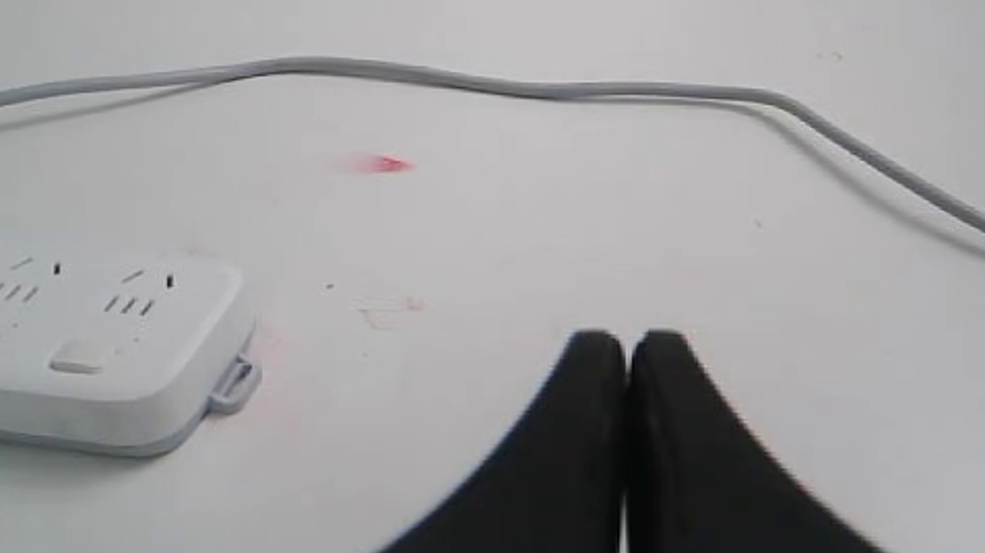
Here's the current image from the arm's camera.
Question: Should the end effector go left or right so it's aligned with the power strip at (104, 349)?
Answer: left

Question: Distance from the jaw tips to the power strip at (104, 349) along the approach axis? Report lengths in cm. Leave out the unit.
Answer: 19.2

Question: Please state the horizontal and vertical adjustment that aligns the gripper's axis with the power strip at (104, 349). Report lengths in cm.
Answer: 16.4 left / 9.5 down

